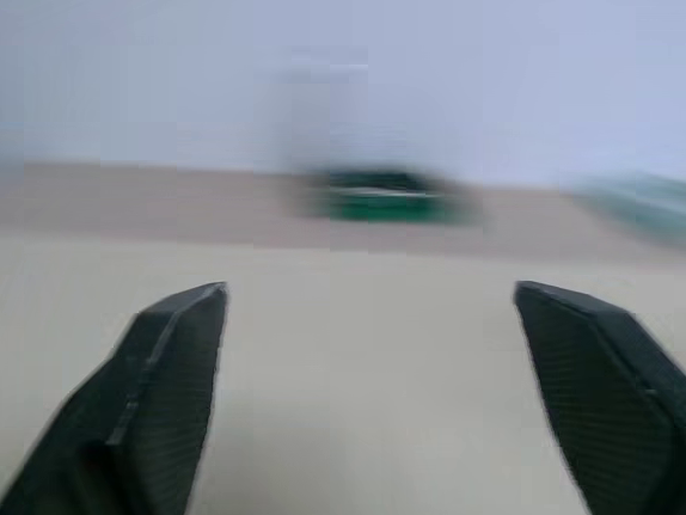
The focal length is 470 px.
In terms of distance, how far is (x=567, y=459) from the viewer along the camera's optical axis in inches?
3.25

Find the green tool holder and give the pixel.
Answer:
[389,196]

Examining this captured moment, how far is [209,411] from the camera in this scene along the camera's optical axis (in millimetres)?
86

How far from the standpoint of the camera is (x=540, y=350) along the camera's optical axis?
0.093m

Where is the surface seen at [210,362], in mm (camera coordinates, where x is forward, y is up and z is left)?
(89, -20, 25)

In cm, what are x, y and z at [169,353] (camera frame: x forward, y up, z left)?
(6.8, -1.4, 2.5)

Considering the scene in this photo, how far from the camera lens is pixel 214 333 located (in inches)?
3.62

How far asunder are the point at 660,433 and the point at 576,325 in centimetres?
2.1

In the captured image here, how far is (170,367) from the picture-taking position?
68mm

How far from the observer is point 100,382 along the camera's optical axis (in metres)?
0.062

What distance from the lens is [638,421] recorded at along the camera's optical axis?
0.063 metres

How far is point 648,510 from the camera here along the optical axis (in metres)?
0.063
